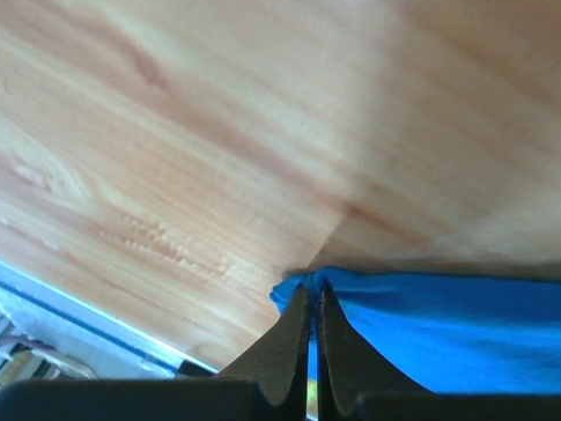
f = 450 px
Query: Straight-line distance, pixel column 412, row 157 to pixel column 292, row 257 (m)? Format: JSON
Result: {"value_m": 0.063}
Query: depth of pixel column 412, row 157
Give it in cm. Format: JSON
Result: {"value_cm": 8.9}
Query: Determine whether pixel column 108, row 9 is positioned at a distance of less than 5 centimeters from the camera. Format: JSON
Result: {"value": false}
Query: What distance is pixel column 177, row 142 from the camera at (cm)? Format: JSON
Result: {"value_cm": 12.0}
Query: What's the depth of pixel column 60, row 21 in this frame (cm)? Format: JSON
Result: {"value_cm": 10.3}
